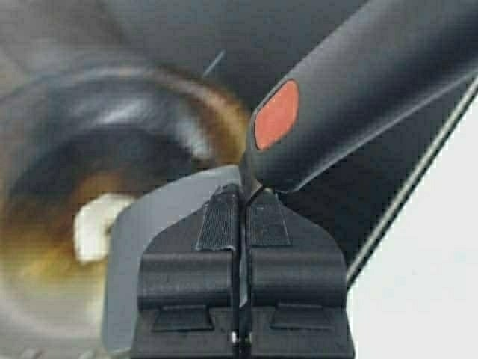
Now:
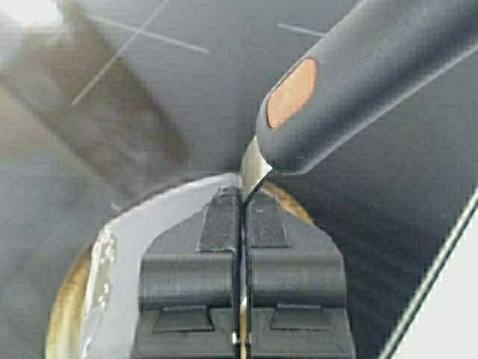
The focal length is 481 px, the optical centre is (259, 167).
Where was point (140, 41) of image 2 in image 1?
out of view
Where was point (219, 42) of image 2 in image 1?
out of view
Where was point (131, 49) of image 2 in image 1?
out of view
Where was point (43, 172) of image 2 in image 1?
out of view
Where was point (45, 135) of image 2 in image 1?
out of view
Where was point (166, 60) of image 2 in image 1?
out of view
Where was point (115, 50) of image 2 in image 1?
out of view
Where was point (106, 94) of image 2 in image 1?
out of view
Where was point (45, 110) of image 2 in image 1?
out of view
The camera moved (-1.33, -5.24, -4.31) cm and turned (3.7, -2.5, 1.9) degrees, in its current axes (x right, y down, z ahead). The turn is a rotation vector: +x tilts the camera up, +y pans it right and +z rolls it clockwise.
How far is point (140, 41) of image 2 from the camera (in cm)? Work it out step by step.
In image 1: out of view, so can't triangulate
Estimated depth ≈ 48.6 cm
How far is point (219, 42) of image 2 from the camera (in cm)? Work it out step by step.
In image 1: out of view, so can't triangulate
Estimated depth ≈ 44.7 cm
